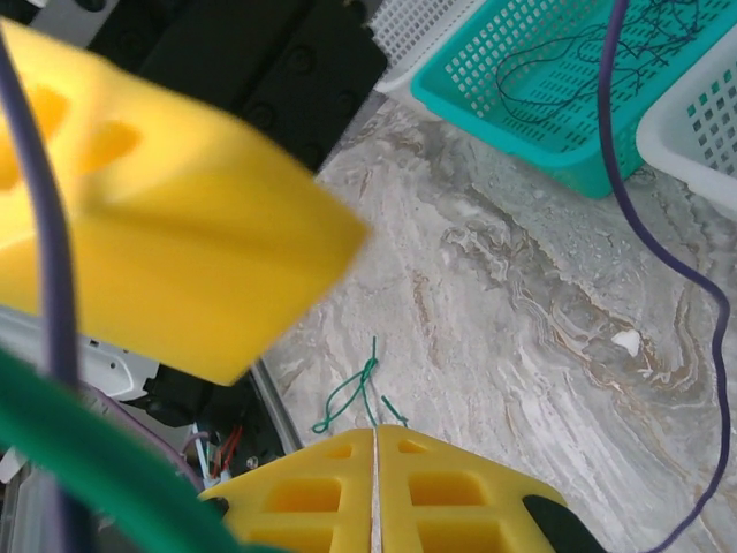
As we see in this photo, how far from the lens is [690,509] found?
279mm

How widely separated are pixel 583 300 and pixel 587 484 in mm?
146

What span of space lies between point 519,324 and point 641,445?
0.133m

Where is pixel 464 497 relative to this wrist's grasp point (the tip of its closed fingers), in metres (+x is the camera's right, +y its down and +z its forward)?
(0.014, 0.000, -0.022)

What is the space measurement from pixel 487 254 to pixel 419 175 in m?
0.171

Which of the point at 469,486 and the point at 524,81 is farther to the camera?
the point at 524,81

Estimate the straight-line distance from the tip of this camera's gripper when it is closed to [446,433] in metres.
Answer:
0.327

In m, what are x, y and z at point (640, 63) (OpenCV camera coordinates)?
(0.278, -0.219, 0.458)

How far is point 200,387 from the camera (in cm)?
49.1

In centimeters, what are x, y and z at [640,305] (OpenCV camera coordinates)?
(21.4, 2.3, 35.4)

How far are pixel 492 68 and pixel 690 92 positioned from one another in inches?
10.28

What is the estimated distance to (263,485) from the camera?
6.7cm

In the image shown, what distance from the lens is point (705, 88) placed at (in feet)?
0.997

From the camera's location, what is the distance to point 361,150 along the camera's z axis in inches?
27.25

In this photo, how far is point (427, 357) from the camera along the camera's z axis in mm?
445

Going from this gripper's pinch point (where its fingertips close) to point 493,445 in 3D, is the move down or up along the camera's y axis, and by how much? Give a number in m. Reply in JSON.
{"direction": "down", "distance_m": 0.103}

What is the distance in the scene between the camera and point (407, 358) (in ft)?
1.506

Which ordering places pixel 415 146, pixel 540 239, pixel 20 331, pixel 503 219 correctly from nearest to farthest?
pixel 20 331
pixel 540 239
pixel 503 219
pixel 415 146

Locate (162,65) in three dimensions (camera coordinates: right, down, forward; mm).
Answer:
(-46, -47, 99)

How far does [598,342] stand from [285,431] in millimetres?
336

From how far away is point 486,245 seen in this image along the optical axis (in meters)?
0.469

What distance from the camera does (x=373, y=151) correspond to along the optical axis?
26.50 inches

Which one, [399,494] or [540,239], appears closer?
[399,494]

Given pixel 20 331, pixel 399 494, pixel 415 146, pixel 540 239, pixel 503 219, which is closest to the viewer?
pixel 399 494

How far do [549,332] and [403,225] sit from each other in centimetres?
23.3

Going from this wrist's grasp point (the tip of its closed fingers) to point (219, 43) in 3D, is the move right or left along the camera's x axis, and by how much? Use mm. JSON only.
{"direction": "left", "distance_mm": 35}

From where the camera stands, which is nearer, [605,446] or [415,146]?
[605,446]
